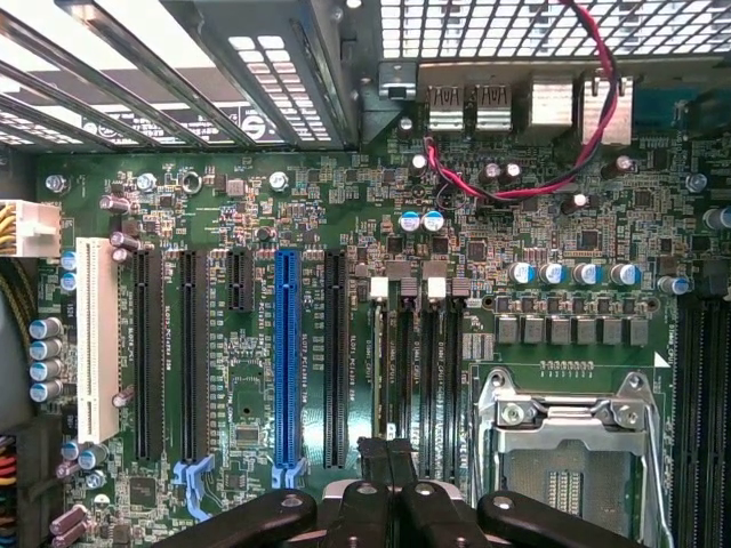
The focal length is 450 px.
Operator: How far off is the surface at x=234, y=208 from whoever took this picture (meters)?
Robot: 0.195 m
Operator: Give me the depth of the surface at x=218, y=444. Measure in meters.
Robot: 0.199 m
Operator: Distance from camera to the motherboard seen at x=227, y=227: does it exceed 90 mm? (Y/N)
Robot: Y
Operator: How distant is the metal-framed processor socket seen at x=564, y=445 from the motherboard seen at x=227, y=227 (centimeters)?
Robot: 17.0 cm
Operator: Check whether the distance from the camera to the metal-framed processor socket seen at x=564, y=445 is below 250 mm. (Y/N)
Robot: Y
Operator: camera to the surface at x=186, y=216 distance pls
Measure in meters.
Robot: 0.197 m
